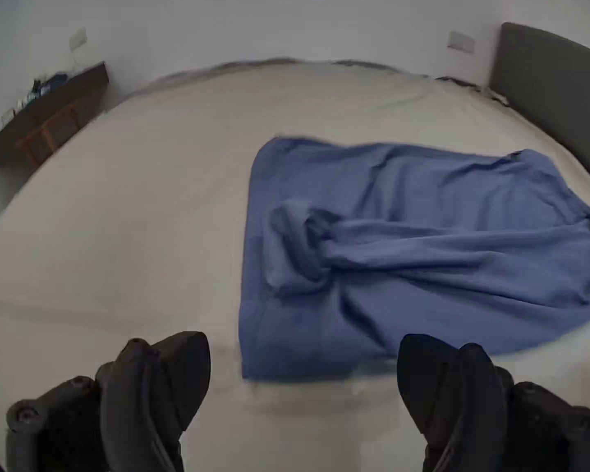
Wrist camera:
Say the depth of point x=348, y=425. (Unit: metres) 0.104 metres
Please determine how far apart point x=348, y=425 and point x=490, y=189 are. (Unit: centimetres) 34.7 centimetres
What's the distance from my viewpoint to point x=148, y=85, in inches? 31.0 inches
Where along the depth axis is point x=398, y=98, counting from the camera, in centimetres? 52.3 centimetres
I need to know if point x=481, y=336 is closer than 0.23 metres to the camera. yes
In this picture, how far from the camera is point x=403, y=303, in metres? 0.152 metres
